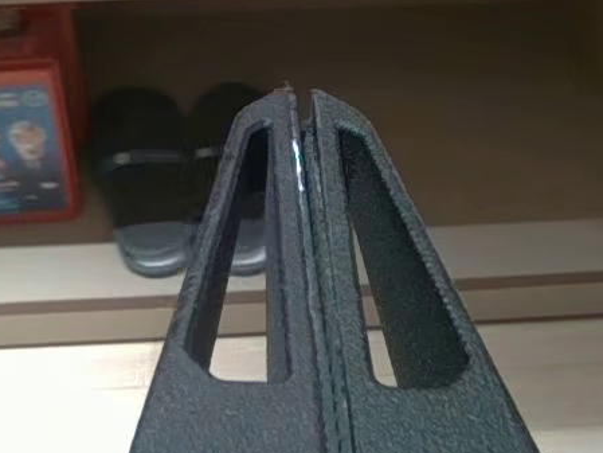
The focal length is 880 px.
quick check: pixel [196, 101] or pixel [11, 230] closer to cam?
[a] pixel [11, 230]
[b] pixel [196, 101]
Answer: a
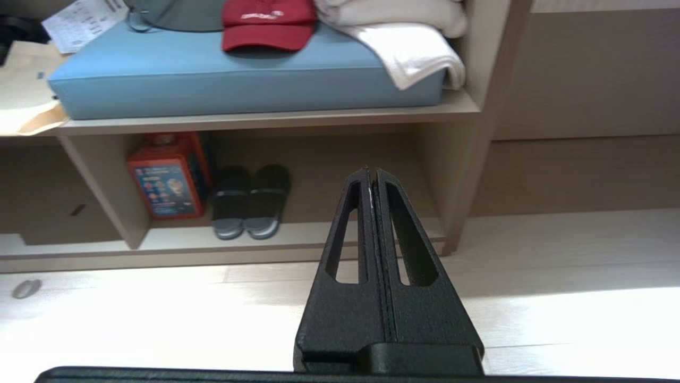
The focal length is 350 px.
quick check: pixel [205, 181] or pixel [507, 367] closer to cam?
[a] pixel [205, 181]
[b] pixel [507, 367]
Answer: b
